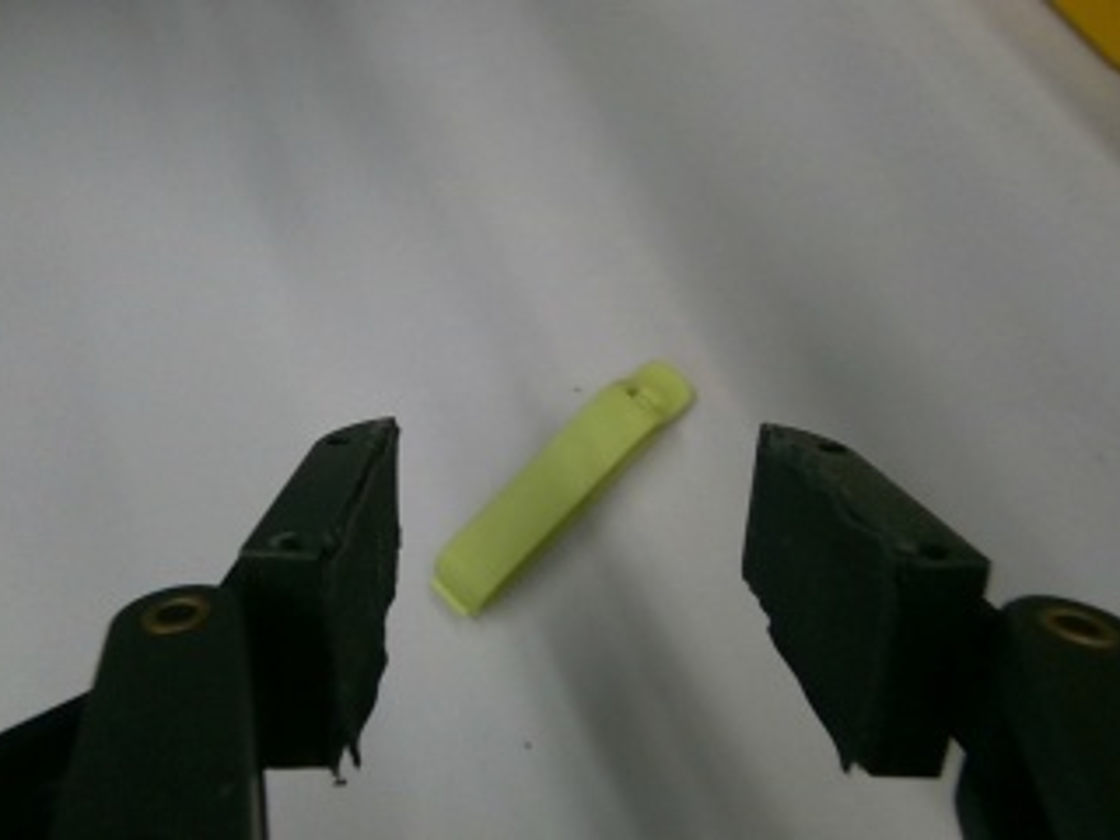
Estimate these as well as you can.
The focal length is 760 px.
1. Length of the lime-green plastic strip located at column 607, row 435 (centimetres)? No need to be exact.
~7cm.
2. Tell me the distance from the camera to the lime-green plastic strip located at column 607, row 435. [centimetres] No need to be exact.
~15cm.
